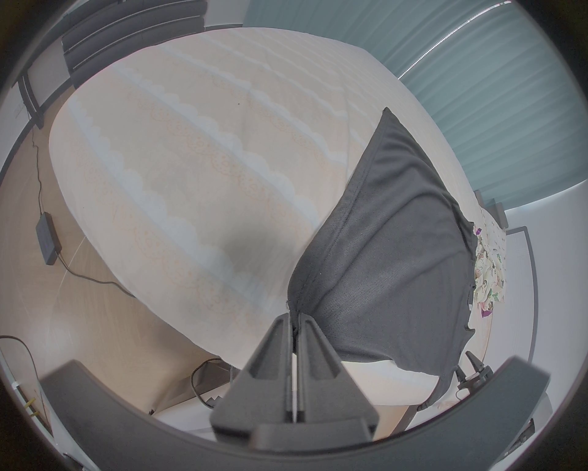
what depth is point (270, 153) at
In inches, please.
Around 5.2 inches.
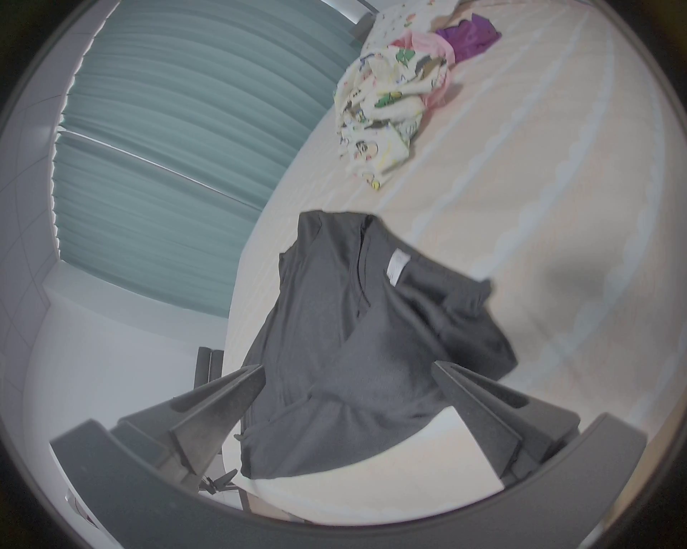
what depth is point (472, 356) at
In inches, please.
Around 3.9 inches.
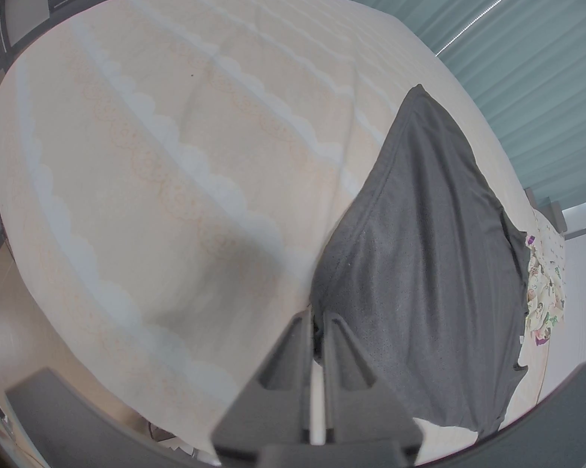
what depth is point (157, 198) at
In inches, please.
Around 3.5 inches.
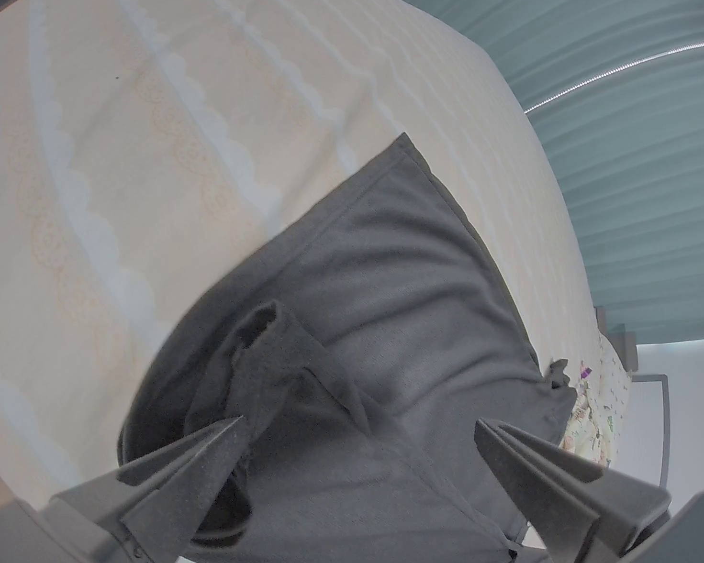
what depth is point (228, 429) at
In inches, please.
Around 2.9 inches.
